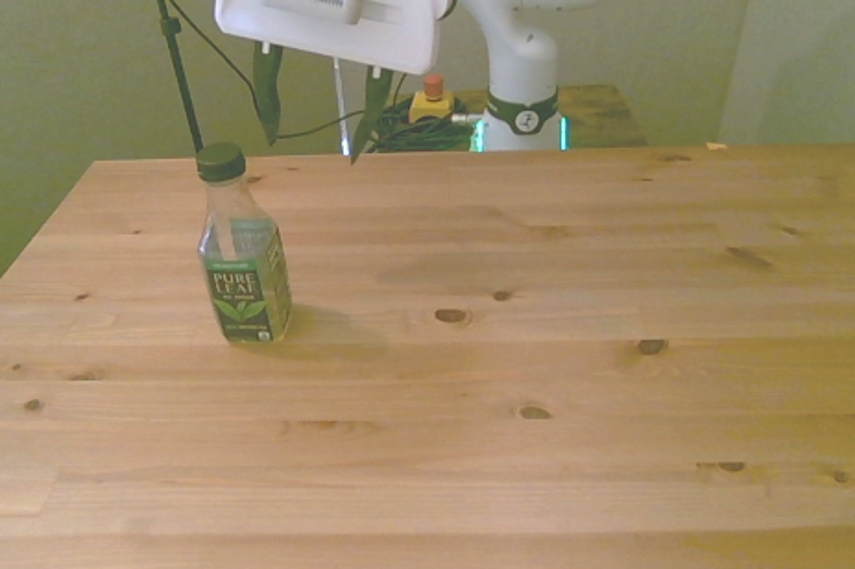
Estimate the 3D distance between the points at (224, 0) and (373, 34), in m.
0.137
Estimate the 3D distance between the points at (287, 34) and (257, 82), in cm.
5.8
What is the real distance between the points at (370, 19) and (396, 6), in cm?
2.5
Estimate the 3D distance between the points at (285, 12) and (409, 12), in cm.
11.0
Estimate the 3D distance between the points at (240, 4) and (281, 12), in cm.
3.8
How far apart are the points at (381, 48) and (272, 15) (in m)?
0.101
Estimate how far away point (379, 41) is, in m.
0.631
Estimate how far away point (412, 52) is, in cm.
62.9
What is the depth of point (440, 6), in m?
0.623
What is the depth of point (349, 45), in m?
0.637
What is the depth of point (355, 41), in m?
0.635
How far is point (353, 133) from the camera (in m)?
0.677
